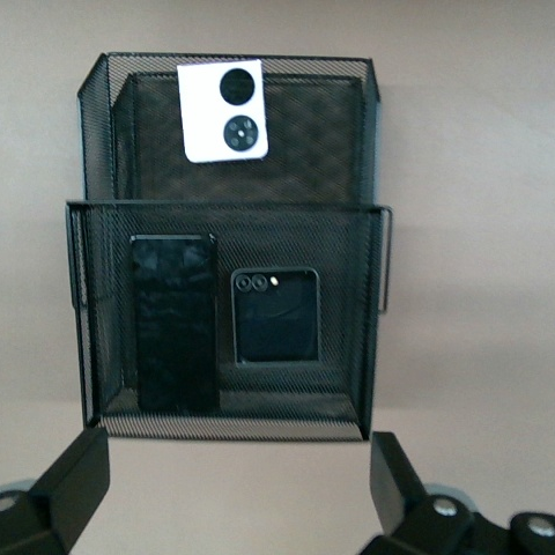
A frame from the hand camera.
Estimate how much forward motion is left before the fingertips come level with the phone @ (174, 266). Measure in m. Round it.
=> 0.21 meters.
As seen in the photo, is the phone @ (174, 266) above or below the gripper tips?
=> Above.
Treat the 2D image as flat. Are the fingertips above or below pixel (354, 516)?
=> Above.
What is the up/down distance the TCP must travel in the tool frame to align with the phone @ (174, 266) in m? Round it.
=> Up by 0.05 meters.
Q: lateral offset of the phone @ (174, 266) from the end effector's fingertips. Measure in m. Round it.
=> Left by 0.07 meters.
